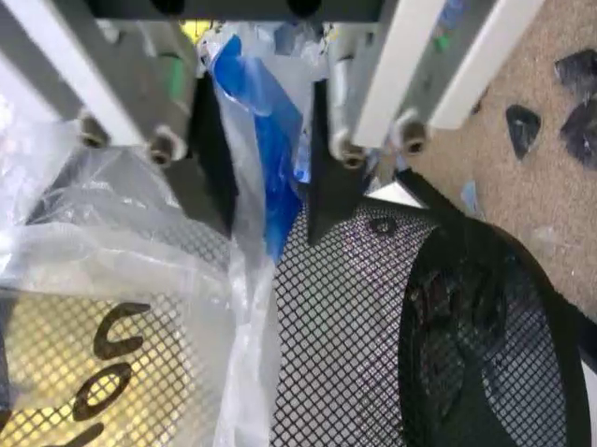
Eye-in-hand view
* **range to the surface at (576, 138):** 388 mm
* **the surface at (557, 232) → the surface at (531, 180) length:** 67 mm
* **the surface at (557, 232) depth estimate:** 441 mm
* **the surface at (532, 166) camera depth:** 454 mm
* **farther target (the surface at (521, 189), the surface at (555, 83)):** the surface at (521, 189)
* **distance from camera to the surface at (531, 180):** 461 mm
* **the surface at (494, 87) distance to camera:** 480 mm
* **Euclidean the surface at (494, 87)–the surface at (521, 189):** 130 mm
